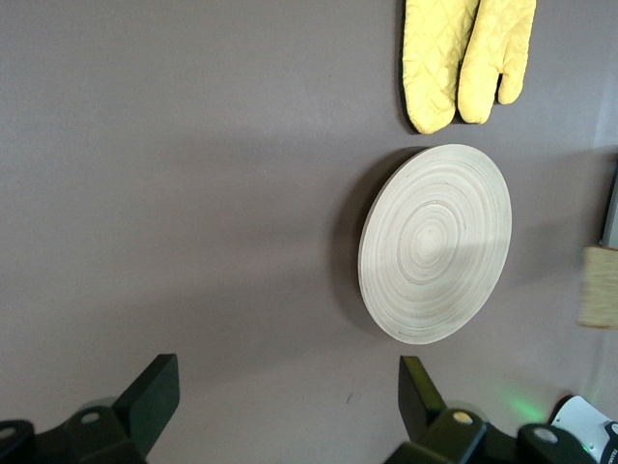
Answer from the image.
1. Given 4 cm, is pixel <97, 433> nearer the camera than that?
no
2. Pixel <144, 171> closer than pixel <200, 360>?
yes
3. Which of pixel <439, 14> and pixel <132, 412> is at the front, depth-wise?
pixel <132, 412>
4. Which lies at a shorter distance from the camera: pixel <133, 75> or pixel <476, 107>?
pixel <133, 75>
